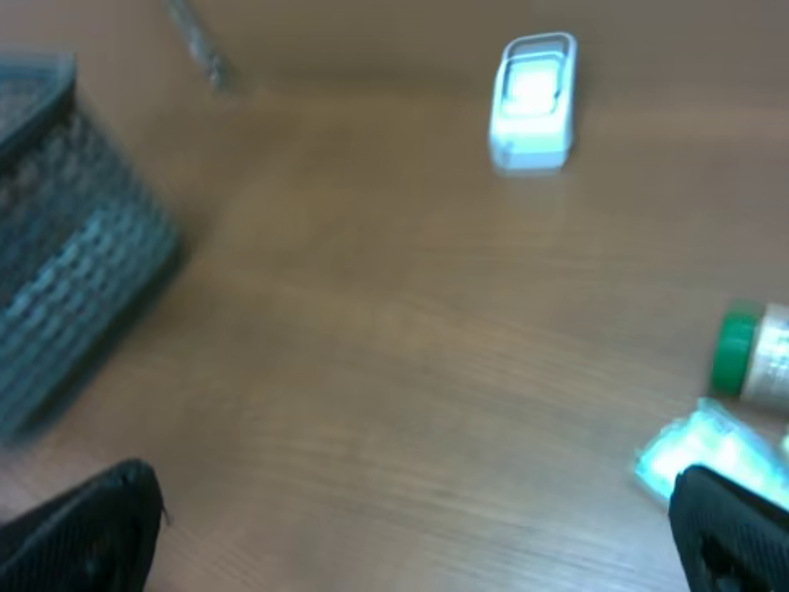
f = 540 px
### which way to nudge the arm for the small packet at (710, 441), left or right
The small packet at (710, 441)? right.

### I need the approach-axis distance from the fingertips to the small packet at (710, 441).
Still 24.5 centimetres.

### With respect to the gripper, is the jar at (783, 356) located on the left or on the right?
Easy: right.

### Give me the range from the camera to the jar at (783, 356).
Roughly 38.3 centimetres from the viewpoint.

